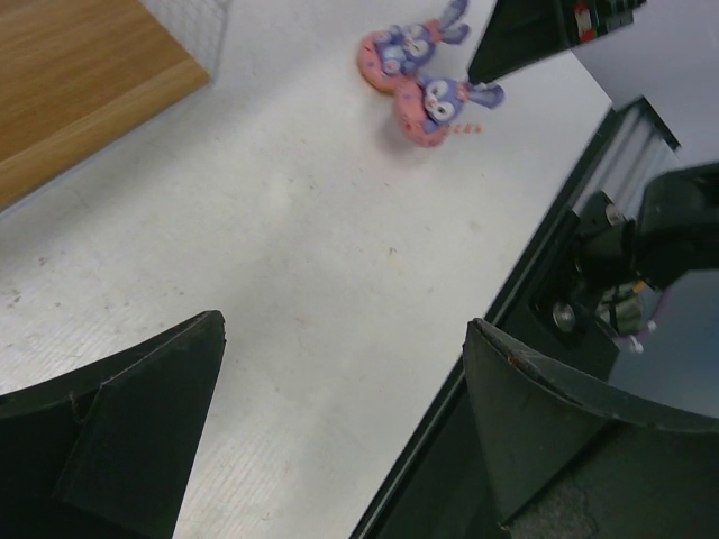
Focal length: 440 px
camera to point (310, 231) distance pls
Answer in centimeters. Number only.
35.0

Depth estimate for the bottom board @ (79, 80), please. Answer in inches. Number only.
11.3

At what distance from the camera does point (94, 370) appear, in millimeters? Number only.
94

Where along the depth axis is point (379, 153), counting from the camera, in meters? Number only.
0.397

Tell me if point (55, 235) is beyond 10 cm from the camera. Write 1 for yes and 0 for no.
1

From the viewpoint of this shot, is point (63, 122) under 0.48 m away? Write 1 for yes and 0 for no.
1

